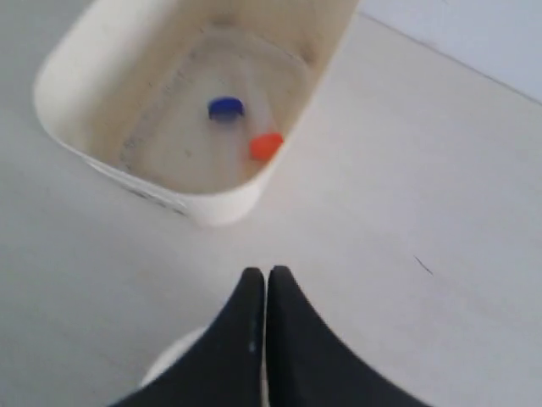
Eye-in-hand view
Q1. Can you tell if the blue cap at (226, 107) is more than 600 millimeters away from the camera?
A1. no

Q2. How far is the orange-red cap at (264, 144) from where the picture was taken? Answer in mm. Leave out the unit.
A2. 405

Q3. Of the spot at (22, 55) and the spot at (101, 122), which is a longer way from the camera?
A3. spot at (22, 55)

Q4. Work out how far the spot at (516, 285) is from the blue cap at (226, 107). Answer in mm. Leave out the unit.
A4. 332

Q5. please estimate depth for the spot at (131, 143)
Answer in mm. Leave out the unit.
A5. 418

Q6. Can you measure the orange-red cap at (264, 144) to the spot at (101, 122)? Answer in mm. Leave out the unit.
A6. 150

